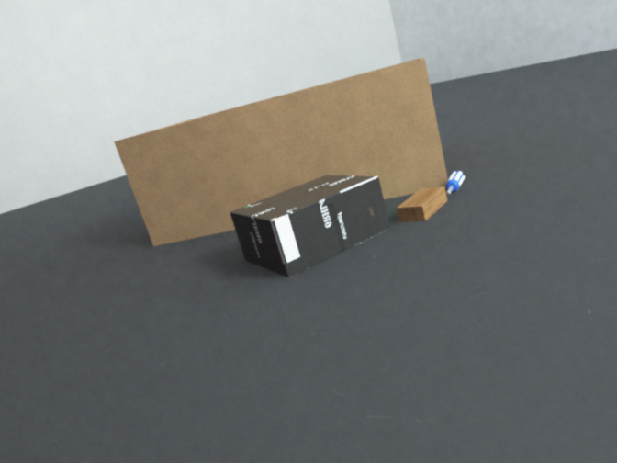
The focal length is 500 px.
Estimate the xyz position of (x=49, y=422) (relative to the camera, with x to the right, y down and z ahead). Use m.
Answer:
(-0.240, 0.176, 0.469)

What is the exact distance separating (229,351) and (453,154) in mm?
785

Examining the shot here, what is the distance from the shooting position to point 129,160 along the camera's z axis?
979mm

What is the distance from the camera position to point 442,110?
6.356 ft

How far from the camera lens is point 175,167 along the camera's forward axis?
96.4cm

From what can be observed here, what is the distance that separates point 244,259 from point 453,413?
499 mm

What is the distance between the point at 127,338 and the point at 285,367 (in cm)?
25.6

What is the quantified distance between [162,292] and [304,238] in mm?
235

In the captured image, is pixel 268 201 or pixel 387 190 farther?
pixel 387 190

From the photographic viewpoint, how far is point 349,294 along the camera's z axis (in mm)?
554

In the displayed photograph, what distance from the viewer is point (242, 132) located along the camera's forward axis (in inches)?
35.95

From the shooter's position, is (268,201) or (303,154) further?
(303,154)

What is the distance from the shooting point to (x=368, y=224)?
71.1cm

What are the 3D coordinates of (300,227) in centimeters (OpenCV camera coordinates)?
(-1.0, -0.6, 65.3)

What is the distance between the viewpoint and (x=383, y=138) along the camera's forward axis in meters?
0.864

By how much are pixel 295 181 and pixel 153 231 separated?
31.9 centimetres

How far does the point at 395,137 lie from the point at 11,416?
66.7 centimetres

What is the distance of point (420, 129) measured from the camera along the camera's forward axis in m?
0.846

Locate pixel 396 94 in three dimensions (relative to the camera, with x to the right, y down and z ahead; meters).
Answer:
(0.149, -0.233, 0.835)

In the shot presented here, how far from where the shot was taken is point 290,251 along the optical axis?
649 millimetres
